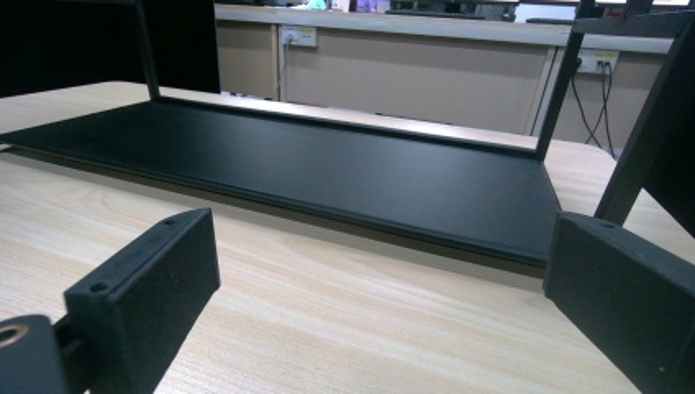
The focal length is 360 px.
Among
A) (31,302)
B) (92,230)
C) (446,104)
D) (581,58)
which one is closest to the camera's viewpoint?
(31,302)

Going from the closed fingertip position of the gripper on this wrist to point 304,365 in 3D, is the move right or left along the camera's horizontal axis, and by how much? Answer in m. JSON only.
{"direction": "left", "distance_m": 0.029}

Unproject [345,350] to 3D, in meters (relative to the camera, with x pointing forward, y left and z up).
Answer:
(0.169, 0.001, -0.072)

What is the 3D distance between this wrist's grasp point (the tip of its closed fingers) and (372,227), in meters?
0.142

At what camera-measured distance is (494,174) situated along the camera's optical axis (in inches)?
13.41

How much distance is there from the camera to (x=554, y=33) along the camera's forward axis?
1.292 metres

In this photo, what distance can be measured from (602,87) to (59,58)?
1865 mm

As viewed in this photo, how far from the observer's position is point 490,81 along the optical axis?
144.8 cm

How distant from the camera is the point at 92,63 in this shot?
122.2 centimetres

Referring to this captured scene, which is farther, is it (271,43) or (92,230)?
(271,43)

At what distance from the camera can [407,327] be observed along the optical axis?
0.182 m

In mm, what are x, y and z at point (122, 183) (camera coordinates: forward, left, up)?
(305, 194, 12)

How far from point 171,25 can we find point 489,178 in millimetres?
1415

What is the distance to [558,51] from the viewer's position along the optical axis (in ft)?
4.330

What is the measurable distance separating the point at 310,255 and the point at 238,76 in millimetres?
1853

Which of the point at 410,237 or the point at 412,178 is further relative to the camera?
the point at 412,178

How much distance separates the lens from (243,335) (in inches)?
6.83

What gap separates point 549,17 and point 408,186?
180.6 cm

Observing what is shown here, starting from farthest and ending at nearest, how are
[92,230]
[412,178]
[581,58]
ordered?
1. [581,58]
2. [412,178]
3. [92,230]

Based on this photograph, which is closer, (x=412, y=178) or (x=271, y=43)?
(x=412, y=178)

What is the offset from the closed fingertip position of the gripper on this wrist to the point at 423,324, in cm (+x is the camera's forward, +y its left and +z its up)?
(7.3, -3.1, -5.9)

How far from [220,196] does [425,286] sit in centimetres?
17.9

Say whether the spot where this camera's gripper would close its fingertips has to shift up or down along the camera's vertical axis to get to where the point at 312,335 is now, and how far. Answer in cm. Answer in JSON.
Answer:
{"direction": "down", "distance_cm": 6.1}

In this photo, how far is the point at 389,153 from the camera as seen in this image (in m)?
0.377

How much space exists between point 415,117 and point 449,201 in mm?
1407

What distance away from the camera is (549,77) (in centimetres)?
136.0

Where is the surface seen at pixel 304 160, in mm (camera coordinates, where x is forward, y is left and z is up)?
(345, 42, 36)
